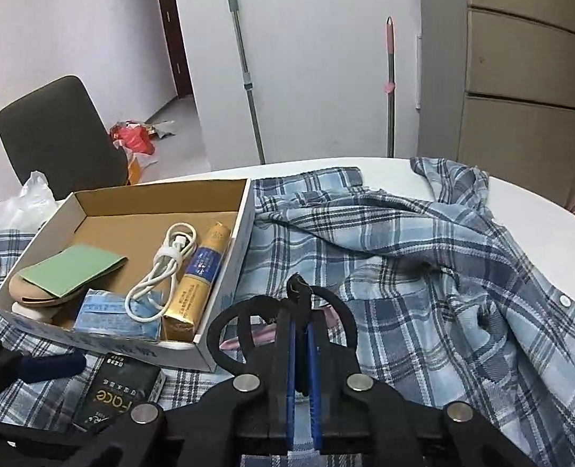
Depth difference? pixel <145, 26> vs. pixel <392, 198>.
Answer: 2.554 m
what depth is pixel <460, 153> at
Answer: 0.861 m
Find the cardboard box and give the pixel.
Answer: <242, 220>
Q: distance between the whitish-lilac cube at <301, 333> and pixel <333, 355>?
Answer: There isn't a whitish-lilac cube in this view.
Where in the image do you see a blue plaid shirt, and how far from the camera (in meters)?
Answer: <481, 284>, 0.195 m
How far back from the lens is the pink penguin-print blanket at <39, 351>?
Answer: I don't see a pink penguin-print blanket.
